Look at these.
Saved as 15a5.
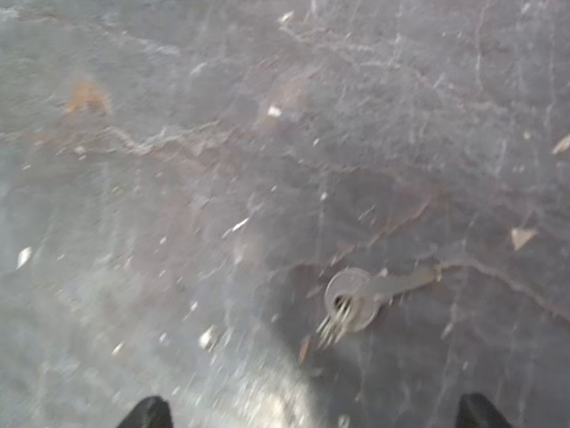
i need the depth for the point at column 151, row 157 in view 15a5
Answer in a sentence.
It's roughly 15.4 cm from the lens.
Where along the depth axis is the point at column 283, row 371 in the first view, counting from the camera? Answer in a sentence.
The point at column 283, row 371 in the first view sits about 13.6 cm away.
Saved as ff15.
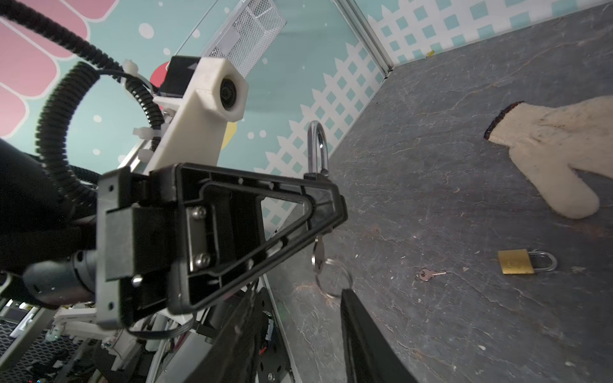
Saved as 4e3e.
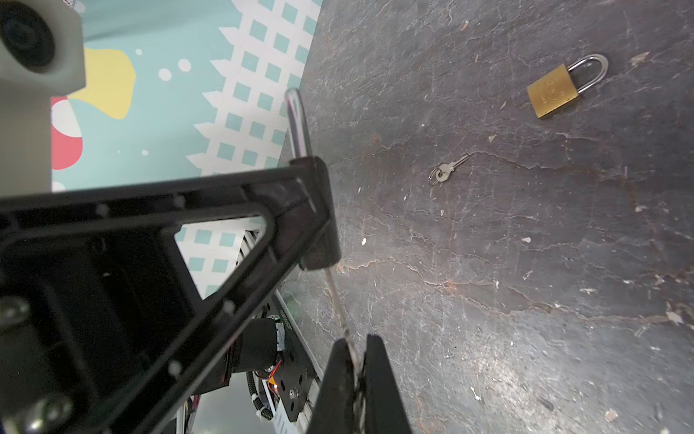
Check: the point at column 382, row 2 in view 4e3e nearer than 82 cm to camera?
yes
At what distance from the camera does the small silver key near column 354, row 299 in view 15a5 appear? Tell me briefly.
Somewhere near 12.7 cm.
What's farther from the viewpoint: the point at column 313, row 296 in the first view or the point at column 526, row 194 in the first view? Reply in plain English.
Farther: the point at column 313, row 296 in the first view
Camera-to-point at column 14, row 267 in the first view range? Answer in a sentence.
That's 17.5 cm.
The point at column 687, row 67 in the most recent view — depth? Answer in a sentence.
The camera is 13.5 cm from the point at column 687, row 67 in the most recent view.
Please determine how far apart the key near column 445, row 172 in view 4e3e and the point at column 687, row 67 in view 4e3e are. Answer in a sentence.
I'd say 14.8 cm.
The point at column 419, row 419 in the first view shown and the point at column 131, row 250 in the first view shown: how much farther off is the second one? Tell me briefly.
Roughly 3.4 cm.
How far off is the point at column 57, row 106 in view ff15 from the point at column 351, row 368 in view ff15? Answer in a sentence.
My estimate is 17.7 cm.
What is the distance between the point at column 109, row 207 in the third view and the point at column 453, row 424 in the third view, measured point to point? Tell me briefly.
roughly 24.1 cm
